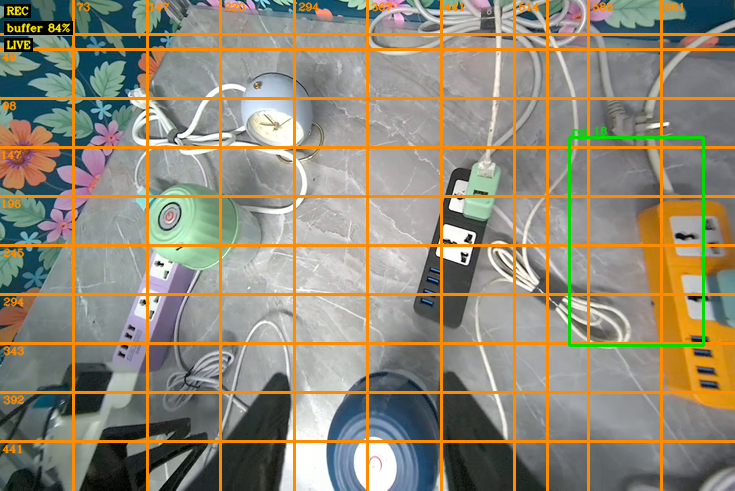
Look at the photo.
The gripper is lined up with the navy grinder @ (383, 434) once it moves 2 centimetres to the right and 13 centimetres down.
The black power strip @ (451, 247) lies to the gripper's right.
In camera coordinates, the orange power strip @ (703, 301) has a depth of 24 centimetres.
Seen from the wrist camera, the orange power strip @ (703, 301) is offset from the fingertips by 29 centimetres to the right.
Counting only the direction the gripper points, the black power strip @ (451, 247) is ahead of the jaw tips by 20 centimetres.
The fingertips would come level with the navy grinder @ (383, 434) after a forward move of 6 centimetres.
